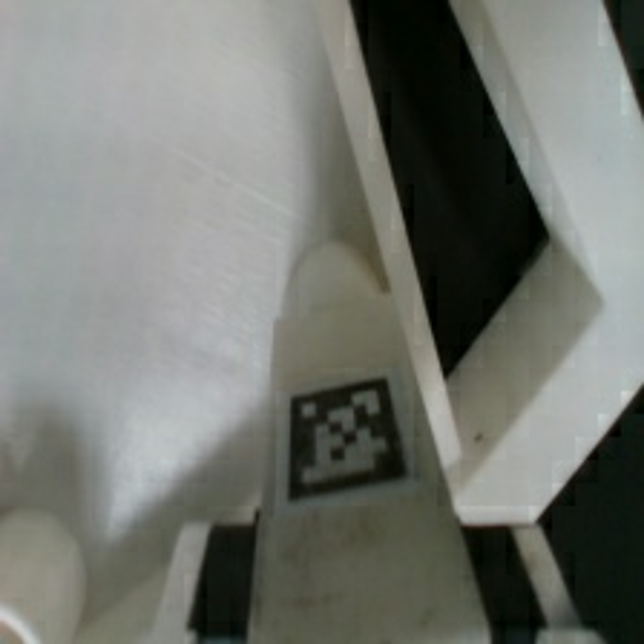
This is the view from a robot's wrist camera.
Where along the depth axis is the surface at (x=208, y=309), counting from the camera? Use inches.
5.3 inches
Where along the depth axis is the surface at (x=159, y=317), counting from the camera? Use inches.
5.2 inches
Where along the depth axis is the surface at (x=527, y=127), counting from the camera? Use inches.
4.3 inches
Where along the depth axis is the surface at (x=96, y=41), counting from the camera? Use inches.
4.8 inches
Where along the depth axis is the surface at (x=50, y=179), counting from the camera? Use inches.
5.1 inches
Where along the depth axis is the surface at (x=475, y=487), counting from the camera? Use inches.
5.1 inches
